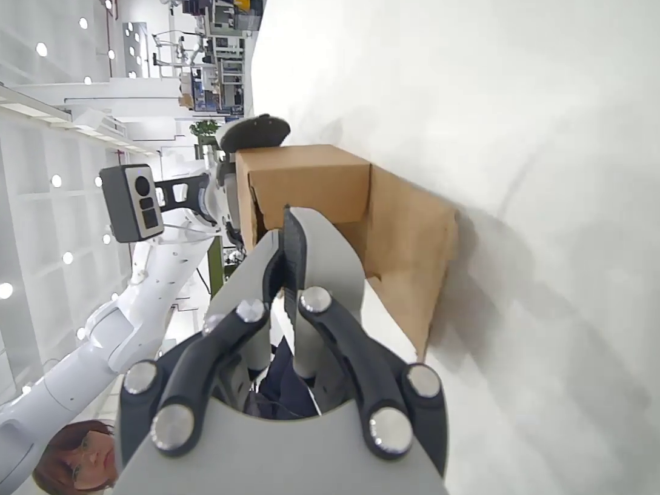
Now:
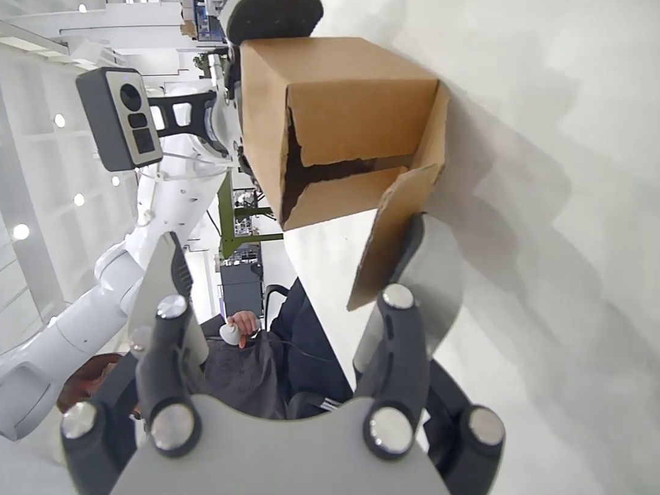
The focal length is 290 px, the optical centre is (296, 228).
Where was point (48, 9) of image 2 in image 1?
[55, 80]
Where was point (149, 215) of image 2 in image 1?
[142, 275]
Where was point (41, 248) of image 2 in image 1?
[23, 308]
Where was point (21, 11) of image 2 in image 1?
[28, 80]
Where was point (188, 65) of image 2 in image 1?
[184, 132]
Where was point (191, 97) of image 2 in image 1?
[188, 179]
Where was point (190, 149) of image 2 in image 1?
[183, 218]
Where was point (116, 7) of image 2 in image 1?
[119, 81]
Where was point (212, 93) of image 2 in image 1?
[205, 175]
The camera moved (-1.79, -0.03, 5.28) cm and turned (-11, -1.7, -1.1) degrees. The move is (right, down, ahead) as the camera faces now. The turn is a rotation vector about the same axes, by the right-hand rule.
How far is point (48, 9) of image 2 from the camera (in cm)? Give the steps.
Match in image 1: (55, 80)
Lens distortion: too large to triangulate
Depth by eye ≈ 455.6 cm
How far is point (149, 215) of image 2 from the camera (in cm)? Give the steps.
Match in image 1: (142, 275)
Lens distortion: small
With the camera's turn undone = (142, 275) rotated by (11, 1.7, 1.1) degrees = (154, 216)
Parallax in x = 154 - 149 = 5 px, too small to triangulate
Depth by eye ≈ 38.3 cm
